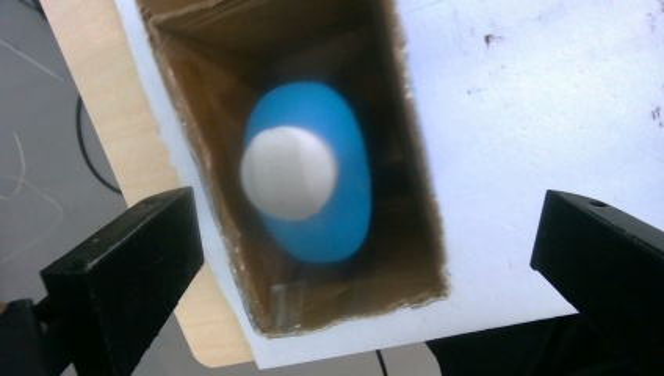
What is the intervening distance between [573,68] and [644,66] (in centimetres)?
5.0

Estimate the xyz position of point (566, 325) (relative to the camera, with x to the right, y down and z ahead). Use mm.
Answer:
(303, 177, 433)

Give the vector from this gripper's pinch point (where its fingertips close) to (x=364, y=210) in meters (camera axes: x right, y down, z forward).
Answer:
(0.004, 0.003, 0.035)

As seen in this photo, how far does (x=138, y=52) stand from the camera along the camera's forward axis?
314 mm

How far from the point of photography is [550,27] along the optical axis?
264 mm

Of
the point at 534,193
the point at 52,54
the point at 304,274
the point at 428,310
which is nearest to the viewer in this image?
the point at 304,274

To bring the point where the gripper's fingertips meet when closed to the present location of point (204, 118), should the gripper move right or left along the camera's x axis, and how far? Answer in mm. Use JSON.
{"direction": "left", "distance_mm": 70}

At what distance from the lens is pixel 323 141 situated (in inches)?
4.60

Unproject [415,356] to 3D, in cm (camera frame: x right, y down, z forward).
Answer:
(26.1, 51.8, 103.3)

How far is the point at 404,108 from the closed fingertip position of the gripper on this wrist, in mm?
50

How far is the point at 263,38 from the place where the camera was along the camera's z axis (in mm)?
201

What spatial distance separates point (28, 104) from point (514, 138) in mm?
1210

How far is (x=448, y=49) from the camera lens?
27.7 centimetres

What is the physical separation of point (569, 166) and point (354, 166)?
0.791 ft

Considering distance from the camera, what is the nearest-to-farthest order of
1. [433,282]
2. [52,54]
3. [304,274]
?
[433,282]
[304,274]
[52,54]

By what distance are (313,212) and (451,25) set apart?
23.2cm

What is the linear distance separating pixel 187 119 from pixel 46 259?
1238 mm

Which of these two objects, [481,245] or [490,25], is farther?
[481,245]

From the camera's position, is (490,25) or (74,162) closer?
(490,25)

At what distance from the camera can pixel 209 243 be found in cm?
34.6

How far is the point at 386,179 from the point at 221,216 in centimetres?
17.5

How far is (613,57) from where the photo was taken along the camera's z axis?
0.861ft

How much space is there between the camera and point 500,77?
27.6 cm

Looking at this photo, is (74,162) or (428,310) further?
(74,162)

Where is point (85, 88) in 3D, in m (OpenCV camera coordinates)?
(-0.243, -0.098, 0.333)

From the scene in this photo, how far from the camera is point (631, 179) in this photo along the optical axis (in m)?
0.279

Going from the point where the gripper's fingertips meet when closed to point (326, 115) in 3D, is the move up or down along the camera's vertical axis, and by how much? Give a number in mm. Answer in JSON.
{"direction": "up", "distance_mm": 35}
